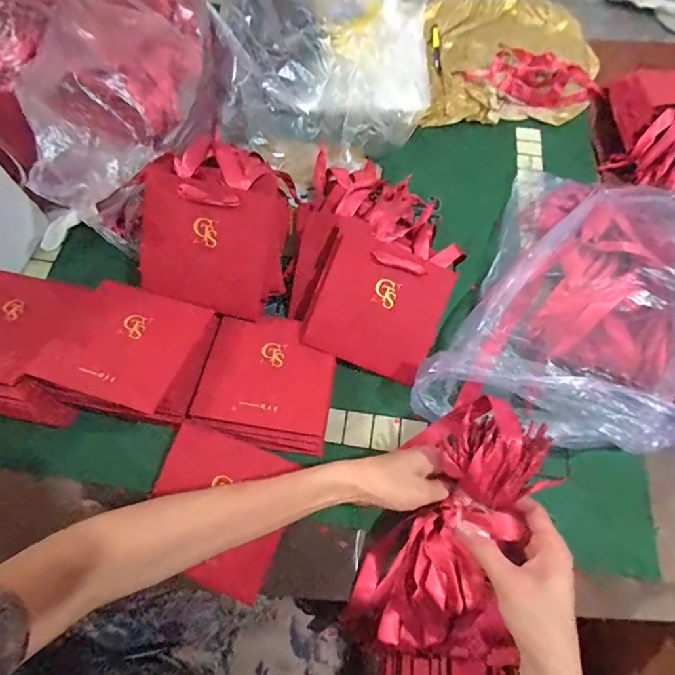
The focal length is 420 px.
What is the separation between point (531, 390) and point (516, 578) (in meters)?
0.169

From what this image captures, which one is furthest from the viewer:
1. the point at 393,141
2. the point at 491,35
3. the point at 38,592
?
the point at 491,35

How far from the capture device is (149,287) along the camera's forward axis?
1.599 ft

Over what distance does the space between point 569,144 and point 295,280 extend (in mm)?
555

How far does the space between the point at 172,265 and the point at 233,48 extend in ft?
1.204

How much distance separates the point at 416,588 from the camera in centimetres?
37.2

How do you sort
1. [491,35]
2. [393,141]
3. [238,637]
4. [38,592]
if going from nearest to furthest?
[38,592] < [238,637] < [393,141] < [491,35]

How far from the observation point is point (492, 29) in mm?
801

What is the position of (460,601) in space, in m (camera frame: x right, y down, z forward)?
(0.104, 0.224, 0.349)

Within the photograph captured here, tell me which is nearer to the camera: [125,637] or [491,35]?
[125,637]

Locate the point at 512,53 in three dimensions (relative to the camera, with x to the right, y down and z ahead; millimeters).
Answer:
(301, -488, 759)

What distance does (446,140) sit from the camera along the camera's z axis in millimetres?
706

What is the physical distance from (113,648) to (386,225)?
57.7 centimetres

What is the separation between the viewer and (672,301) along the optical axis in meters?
0.487

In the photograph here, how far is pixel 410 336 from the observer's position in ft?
1.623

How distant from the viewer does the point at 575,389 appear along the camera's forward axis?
39.7 centimetres

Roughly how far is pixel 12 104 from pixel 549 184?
0.702 metres

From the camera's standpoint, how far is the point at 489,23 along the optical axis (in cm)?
80.4

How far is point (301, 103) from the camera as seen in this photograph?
0.655 m

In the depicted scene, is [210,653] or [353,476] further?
[210,653]

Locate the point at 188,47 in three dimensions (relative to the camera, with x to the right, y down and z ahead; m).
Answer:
(-0.184, -0.355, 0.533)

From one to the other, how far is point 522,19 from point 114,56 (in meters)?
0.730

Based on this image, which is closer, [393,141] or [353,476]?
[353,476]
